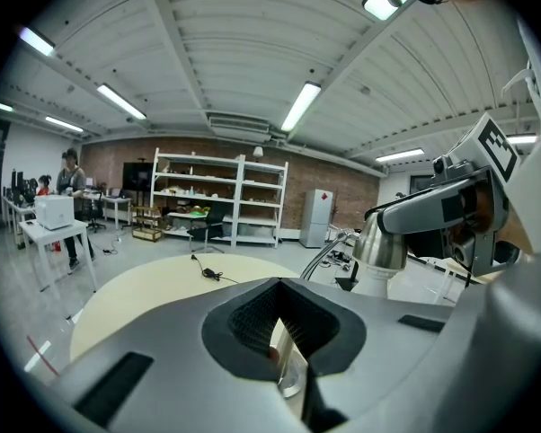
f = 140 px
Input: depth of the surface at (210, 129)
In meters, please.
Output: 2.83 m
Input: Depth of the surface at (359, 185) from the viewer (meters)?
Output: 3.98 m
Input: How far away does the surface at (169, 164) sit from the point where this was shot (meters)?
Output: 2.86 m
Input: So how far is the surface at (215, 126) from the surface at (252, 132) (meters)?
Output: 0.82 m
Input: how far away is the surface at (325, 90) from the camera in this shot
In meters, please.
Output: 1.23 m
Input: I want to know how far the surface at (215, 126) is from the camera. In meters, please.
Output: 2.45 m
